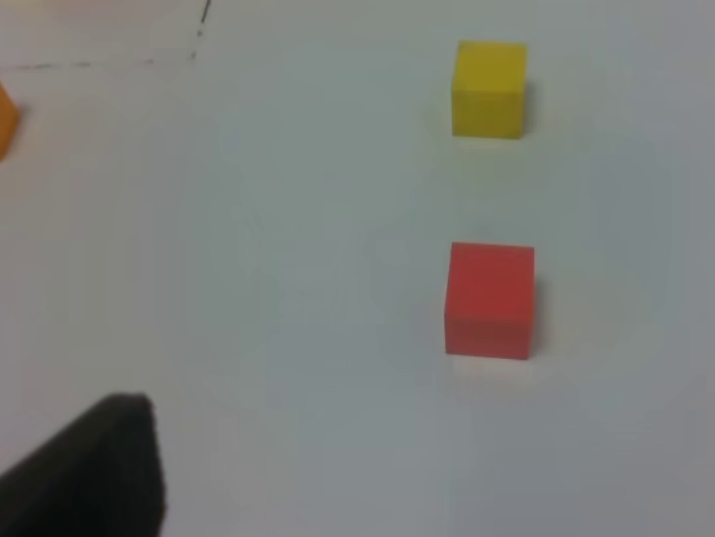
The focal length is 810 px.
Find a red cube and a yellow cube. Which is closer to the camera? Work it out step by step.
Red cube: at (489, 298), depth ≈ 37.2 cm
Yellow cube: at (489, 91), depth ≈ 45.4 cm
Compare the depths: 37.2 < 45.4
Answer: red cube
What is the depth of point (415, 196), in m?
0.462
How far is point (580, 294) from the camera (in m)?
0.418
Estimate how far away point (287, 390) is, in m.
0.392
